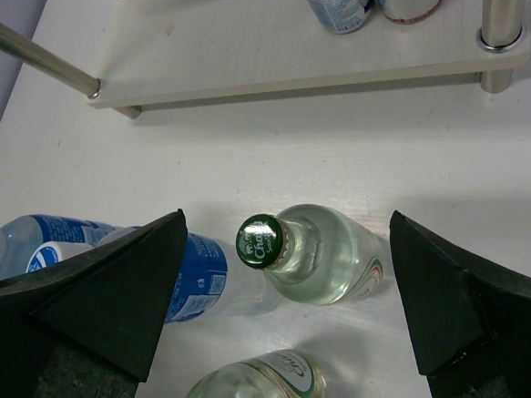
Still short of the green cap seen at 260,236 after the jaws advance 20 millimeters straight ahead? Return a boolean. false
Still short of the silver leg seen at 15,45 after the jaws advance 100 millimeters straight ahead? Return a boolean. true
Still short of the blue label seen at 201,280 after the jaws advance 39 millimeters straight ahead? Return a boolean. false
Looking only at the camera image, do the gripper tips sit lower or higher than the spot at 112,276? higher
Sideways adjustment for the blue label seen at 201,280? left by 2.3 inches
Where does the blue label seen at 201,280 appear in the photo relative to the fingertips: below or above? below
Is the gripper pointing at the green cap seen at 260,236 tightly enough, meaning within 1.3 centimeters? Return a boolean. false
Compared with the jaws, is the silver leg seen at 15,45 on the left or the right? left
